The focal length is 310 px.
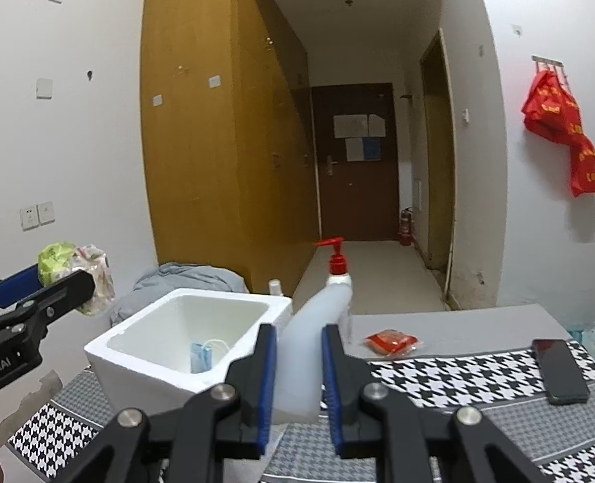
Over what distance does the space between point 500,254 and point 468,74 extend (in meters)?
1.036

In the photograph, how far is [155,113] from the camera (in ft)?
4.912

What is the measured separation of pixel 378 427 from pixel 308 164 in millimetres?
3521

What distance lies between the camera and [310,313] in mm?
130

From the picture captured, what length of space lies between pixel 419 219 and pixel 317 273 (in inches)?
51.85

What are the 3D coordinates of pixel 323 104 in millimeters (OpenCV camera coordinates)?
(336, -1776, 3710)

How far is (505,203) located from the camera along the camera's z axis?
118.3 centimetres

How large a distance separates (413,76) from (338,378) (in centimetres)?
351.9

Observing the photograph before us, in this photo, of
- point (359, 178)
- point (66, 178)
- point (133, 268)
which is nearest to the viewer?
point (66, 178)

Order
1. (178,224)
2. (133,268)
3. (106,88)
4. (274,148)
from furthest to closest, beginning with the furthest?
(274,148)
(178,224)
(133,268)
(106,88)

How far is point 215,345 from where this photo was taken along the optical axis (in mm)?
388

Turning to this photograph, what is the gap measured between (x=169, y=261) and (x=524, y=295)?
1.975 metres

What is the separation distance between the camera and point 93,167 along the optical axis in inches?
47.51

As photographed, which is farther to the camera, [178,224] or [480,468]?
[178,224]

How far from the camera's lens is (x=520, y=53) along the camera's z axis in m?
0.951

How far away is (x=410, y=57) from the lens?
281.6 centimetres

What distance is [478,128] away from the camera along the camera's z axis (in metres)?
1.404

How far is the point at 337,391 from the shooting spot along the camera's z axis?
75 mm

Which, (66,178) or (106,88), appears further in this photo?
(106,88)

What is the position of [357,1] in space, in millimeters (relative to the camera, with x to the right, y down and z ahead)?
(542, -2204, 2148)

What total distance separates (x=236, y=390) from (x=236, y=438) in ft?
0.049

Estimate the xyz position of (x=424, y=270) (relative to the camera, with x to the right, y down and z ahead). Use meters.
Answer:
(1.237, 0.280, 2.827)

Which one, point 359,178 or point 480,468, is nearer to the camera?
point 480,468
